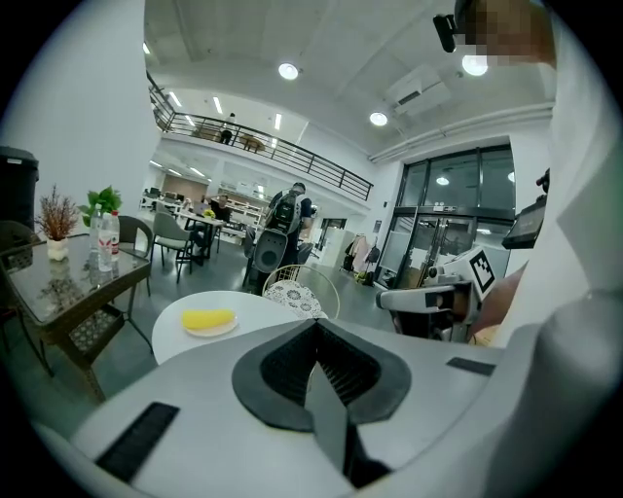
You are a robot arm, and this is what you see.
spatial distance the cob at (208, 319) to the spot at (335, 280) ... 3.74 m
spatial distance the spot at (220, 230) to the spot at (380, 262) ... 4.74 m
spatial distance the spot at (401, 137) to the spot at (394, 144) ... 0.34 m
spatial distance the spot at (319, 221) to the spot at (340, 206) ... 1.94 m
